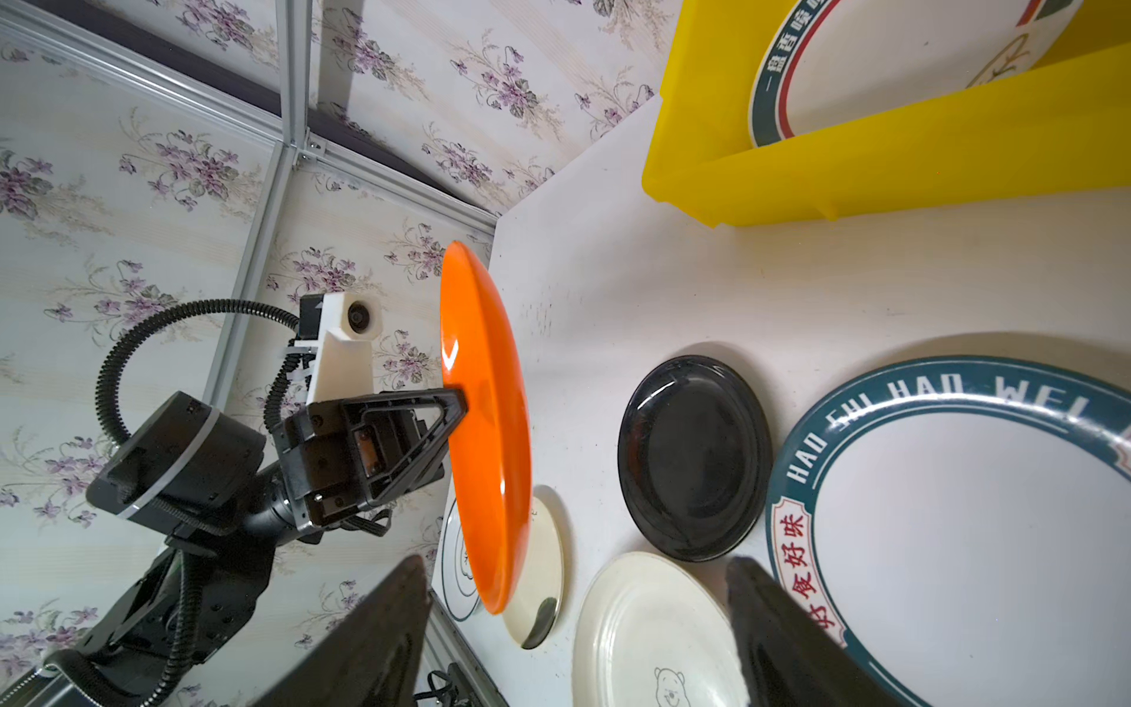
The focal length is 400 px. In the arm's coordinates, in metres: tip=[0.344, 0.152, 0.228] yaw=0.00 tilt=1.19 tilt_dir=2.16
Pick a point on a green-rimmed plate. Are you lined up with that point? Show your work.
Green-rimmed plate: pixel (948, 502)
Where the gripper would land, going straight down: (891, 551)
Error right in the image ≈ 0.031 m
Error up in the image ≈ 0.022 m
Image right, in the arm's axes = (cos(yaw), sin(yaw)) = (cos(0.00), sin(0.00)) = (1.000, 0.000)
Image up, in the arm's axes = (-sin(yaw), cos(yaw)) = (0.000, 1.000)
Move = error right × image right + error up × image up = 0.031 × (1.000, 0.000) + 0.022 × (0.000, 1.000) = (0.031, 0.022) m
Goal = tip + move = (0.344, 0.152) + (0.031, 0.022) = (0.375, 0.174) m
Length of the move = √(0.031² + 0.022²) = 0.038 m
Lined up (within 0.02 m)? 0.038 ≥ 0.02, so no
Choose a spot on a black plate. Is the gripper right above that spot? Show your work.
Black plate: pixel (693, 452)
Where the gripper would land, going straight down: (891, 551)
Error right in the image ≈ -0.120 m
Error up in the image ≈ 0.067 m
Image right, in the arm's axes = (cos(yaw), sin(yaw)) = (cos(0.00), sin(0.00)) = (1.000, 0.000)
Image up, in the arm's axes = (-sin(yaw), cos(yaw)) = (0.000, 1.000)
Move = error right × image right + error up × image up = -0.120 × (1.000, 0.000) + 0.067 × (0.000, 1.000) = (-0.120, 0.067) m
Goal = tip + move = (0.344, 0.152) + (-0.120, 0.067) = (0.224, 0.219) m
Length of the move = √((-0.120)² + 0.067²) = 0.137 m
Lined up (within 0.02 m)? 0.137 ≥ 0.02, so no
